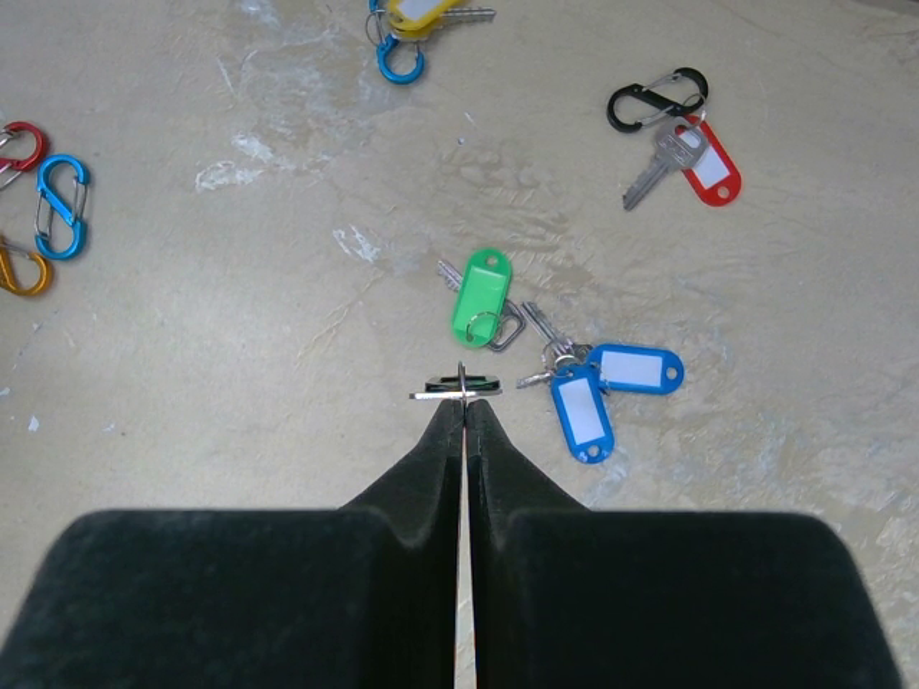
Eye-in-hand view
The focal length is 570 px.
Scanning the photo from left to right, which object comes up first: the red-tagged key seen at (x=715, y=180) or the blue carabiner seen at (x=72, y=214)?
a. the red-tagged key
b. the blue carabiner
b
Would cropping away the right half of the photo leave the red-tagged key seen at (x=715, y=180) in it?
a. no
b. yes
a
